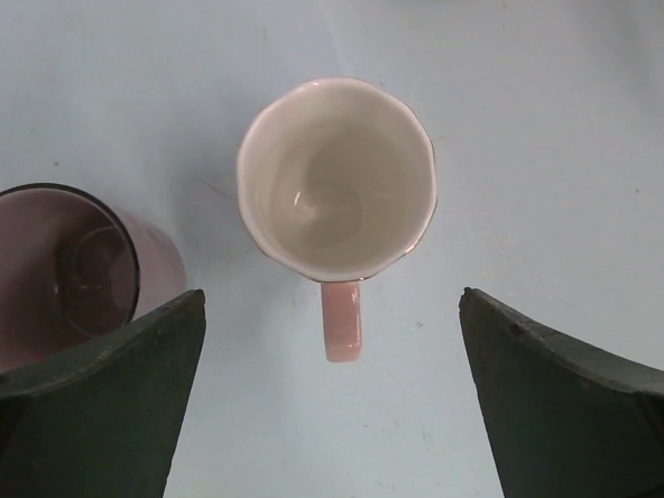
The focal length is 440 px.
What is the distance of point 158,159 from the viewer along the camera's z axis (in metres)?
0.286

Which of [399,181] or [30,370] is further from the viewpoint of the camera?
[399,181]

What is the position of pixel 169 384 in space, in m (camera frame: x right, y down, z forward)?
(-0.044, 0.036, 0.118)

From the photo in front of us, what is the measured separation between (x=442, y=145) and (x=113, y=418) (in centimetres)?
26.1

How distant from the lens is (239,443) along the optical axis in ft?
0.907

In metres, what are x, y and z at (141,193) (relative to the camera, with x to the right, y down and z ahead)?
(-0.123, -0.036, 0.284)

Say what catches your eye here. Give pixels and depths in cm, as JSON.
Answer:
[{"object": "cup", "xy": [55, 267], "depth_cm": 26.2}]

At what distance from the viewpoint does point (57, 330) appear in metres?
0.259

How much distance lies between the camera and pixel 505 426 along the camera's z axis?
0.362 ft

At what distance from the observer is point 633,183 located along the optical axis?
30.2cm

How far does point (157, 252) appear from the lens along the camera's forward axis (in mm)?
224

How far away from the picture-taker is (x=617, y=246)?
298mm

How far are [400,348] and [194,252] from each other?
14.7 cm

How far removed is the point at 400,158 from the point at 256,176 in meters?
0.066

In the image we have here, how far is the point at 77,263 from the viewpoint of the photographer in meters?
0.269

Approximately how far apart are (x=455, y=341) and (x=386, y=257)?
0.136 metres

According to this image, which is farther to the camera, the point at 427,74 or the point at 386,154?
the point at 427,74

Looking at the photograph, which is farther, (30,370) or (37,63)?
(37,63)
